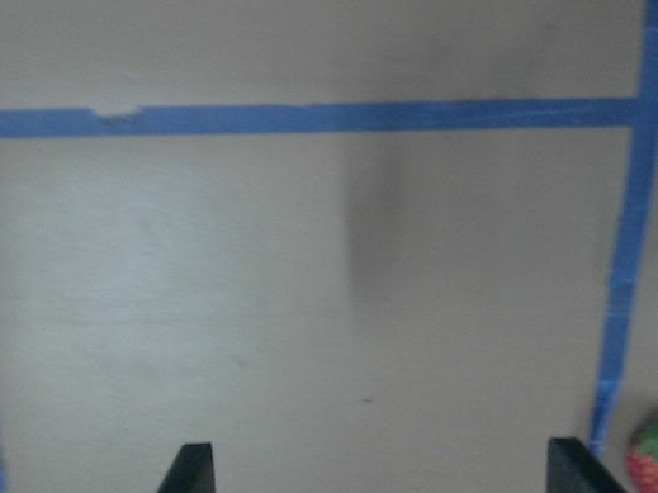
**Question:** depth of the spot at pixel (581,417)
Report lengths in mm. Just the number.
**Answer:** 233

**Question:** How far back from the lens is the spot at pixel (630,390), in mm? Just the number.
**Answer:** 230

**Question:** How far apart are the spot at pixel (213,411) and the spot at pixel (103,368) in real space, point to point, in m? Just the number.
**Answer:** 0.05

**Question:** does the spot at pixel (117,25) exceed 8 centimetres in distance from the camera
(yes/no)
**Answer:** Yes.

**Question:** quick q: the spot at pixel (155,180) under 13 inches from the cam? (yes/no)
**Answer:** Yes.

